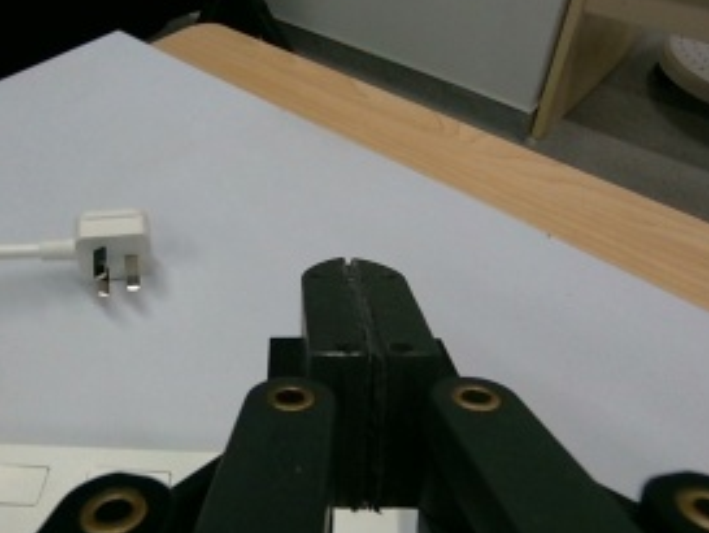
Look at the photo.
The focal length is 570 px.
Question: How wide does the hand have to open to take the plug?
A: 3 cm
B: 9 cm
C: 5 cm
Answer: A

